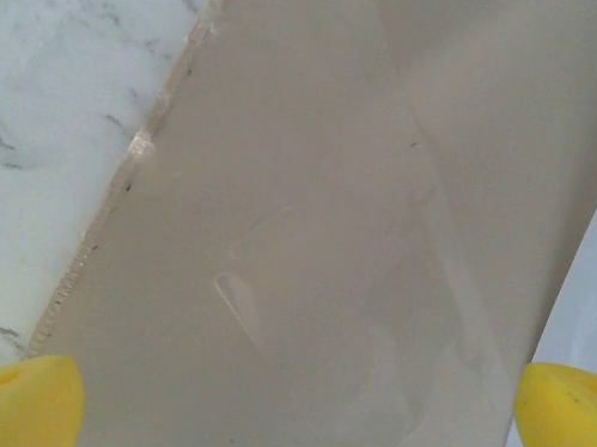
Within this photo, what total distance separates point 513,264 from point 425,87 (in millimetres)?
74

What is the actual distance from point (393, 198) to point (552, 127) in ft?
0.24

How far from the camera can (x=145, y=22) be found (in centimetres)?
11.4

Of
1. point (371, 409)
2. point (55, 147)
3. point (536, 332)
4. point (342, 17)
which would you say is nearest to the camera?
point (55, 147)

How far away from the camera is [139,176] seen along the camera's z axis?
0.383 ft

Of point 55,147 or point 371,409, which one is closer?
point 55,147

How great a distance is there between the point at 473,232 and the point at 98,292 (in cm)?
12.1

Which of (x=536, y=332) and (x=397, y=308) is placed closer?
(x=397, y=308)

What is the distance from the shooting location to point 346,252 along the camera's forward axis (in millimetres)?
143

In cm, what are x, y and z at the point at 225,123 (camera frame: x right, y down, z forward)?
(-1.9, -2.6, 12.4)

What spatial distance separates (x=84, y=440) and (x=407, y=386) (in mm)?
101

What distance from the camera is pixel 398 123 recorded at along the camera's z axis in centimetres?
14.5

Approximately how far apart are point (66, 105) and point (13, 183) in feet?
0.07

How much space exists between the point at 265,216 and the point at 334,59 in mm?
49

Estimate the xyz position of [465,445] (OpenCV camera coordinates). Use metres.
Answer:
(0.063, 0.084, 0.174)

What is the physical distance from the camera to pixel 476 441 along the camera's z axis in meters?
0.18

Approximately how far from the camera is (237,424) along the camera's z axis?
135mm

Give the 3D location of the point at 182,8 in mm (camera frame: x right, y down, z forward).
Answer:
(-29, -53, 116)

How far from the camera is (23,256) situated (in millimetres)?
108

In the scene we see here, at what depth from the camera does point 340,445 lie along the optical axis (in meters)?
0.15

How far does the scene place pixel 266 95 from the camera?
12.7 centimetres

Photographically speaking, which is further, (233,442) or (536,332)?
(536,332)

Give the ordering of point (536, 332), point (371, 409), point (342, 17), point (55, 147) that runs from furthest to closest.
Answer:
1. point (536, 332)
2. point (371, 409)
3. point (342, 17)
4. point (55, 147)
